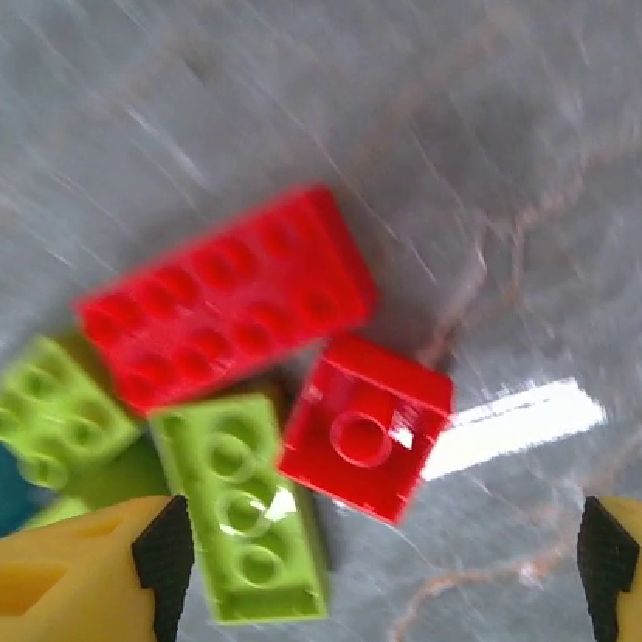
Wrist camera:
### Suppose the long red brick at (225, 301) is rotated so it points at the small upturned red brick at (365, 428). Does it then point right or left in the camera's view?
A) right
B) left
A

### Measured horizontally, which is nearer the left border of the photo: the small upturned red brick at (365, 428) or the long red brick at (225, 301)?
A) the long red brick
B) the small upturned red brick
A

